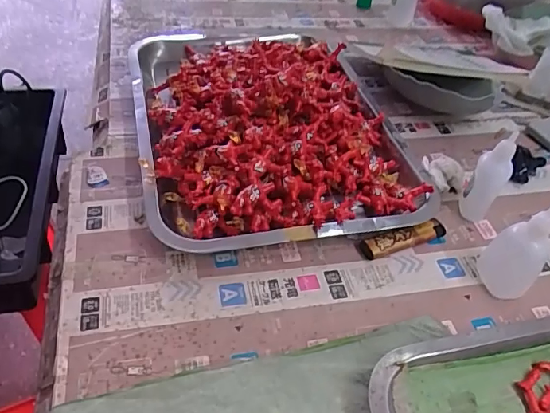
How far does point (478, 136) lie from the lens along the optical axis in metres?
0.538

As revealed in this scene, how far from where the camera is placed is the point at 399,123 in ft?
1.791

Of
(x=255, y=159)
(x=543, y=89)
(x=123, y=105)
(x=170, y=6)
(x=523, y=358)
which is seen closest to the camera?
(x=523, y=358)

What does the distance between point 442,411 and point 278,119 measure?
0.922 feet

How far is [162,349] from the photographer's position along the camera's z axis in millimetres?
333

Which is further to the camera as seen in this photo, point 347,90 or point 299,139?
point 347,90

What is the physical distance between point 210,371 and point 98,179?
21.8 centimetres

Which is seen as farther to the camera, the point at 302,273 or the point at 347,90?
the point at 347,90

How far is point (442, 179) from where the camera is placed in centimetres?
46.7

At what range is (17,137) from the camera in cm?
77.5

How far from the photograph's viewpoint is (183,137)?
1.414 ft

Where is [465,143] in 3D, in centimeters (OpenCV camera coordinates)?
(20.8, -6.9, 53.1)

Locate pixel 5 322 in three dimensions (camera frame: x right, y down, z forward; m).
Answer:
(-0.654, 0.281, 1.137)

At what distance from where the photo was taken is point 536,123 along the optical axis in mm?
553

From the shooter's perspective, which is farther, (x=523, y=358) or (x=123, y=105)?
(x=123, y=105)

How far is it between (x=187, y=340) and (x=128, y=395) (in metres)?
0.053

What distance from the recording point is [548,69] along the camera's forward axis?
0.578m

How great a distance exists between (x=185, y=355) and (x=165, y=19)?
1.790 feet

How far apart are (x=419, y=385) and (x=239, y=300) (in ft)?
0.462

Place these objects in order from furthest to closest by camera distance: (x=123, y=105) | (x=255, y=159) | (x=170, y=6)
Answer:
(x=170, y=6) → (x=123, y=105) → (x=255, y=159)

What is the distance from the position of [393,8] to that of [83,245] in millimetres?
575

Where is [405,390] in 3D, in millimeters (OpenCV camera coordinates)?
(88, 124, 326)

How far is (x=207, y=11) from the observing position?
72.4cm
